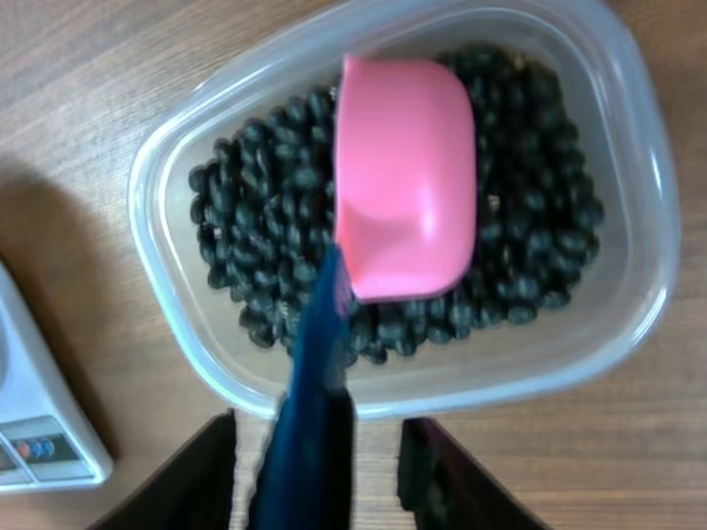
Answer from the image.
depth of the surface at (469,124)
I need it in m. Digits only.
0.132
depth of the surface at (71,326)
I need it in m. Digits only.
0.297
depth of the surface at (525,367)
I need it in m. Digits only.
0.144
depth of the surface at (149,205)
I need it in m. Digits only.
0.165
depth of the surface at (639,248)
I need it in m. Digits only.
0.125
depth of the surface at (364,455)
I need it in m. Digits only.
0.260
